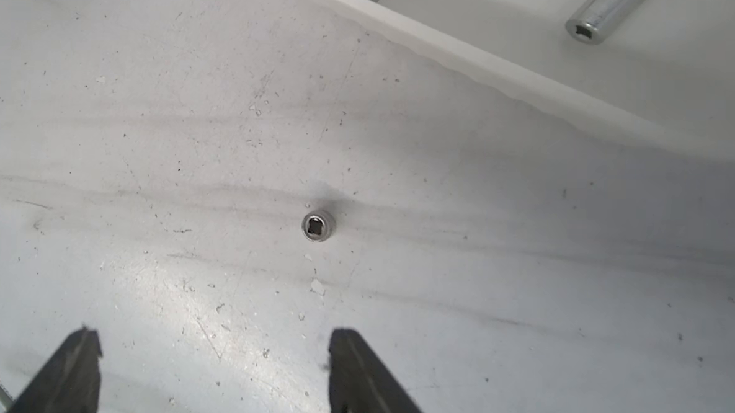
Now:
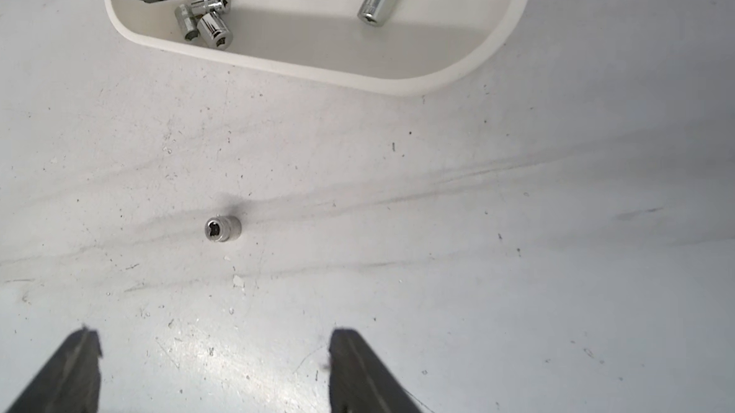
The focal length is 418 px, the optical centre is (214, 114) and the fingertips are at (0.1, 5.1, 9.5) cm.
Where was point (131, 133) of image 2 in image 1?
[211, 76]
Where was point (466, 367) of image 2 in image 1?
out of view
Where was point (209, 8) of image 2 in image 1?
out of view
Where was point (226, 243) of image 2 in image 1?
[313, 241]
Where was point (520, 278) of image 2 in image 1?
[691, 389]
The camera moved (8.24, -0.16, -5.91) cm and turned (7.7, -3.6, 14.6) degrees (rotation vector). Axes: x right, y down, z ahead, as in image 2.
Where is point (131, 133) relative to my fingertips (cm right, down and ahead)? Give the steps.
Same point in image 1: (211, 76)
Lens distortion: small
With the camera's turn undone = (211, 76) rotated by (-7.7, 3.6, -14.6) degrees = (235, 130)
Disparity in x = 235 - 131 = 104 px
Pixels from centre = 235 - 214 = 21 px
Depth = (focal length * move right - pixels from centre * move ahead) / disparity = (418 * 8.24 - 21 * (-5.91)) / 104 = (3444.32 - (-124.11)) / 104 = 3568.43 / 104 = 34.3 cm
Right of the camera ~ -6.8 cm
Down from the camera ~ 1.4 cm
Offset = (right, down, depth) - fingertips = (-6.8, 1.4, 34.3) - (0.1, 5.1, 9.5) = (-6.9, -3.7, 24.8) cm
Is that point where the fingertips would close? no
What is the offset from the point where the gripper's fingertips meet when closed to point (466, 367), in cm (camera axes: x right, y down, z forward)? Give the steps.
Same point in image 1: out of view, so can't triangulate
Estimated depth ~ 21.2 cm
Right of the camera ~ 12.8 cm
Down from the camera ~ 12.0 cm
Offset = (right, down, depth) - fingertips = (12.8, 12.0, 21.2) - (0.1, 5.1, 9.5) = (12.7, 6.9, 11.7) cm
Is that point where the fingertips would close? no
